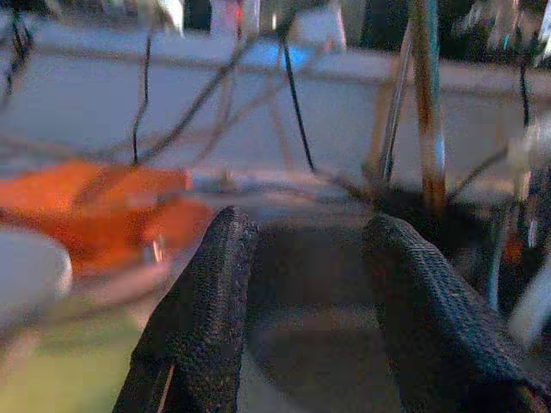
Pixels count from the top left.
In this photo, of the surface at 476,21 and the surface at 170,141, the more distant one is the surface at 170,141.
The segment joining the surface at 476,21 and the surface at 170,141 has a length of 403 millimeters.
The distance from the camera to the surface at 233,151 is 545 millimeters.
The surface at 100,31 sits 454 millimeters from the camera.
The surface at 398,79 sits 508 millimeters from the camera.
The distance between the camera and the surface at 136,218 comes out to 329 millimeters.
